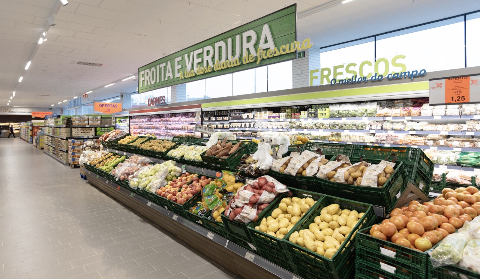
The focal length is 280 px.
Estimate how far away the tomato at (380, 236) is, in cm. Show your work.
Opposite edges: (372, 233), (386, 239)
True size: about 9.8 cm
Size in pixels = sqrt((386 - 372)^2 + (239 - 233)^2) = 15 px
Depth = focal length * true size / size in pixels = 280 * 9.8 / 15 = 182.9 cm
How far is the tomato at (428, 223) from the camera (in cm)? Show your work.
Opposite edges: (419, 222), (438, 222)
True size: about 12.0 cm
Size in pixels = 438 - 419 = 19 px
Depth = focal length * true size / size in pixels = 280 * 12.0 / 19 = 176.8 cm
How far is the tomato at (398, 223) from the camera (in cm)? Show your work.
Opposite edges: (392, 216), (403, 228)
True size: about 10.4 cm
Size in pixels = sqrt((403 - 392)^2 + (228 - 216)^2) = 16 px
Depth = focal length * true size / size in pixels = 280 * 10.4 / 16 = 182.0 cm
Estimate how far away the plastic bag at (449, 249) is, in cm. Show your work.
Opposite edges: (433, 266), (467, 233)
True size: about 24.9 cm
Size in pixels = sqrt((467 - 433)^2 + (266 - 233)^2) = 47 px
Depth = focal length * true size / size in pixels = 280 * 24.9 / 47 = 148.3 cm
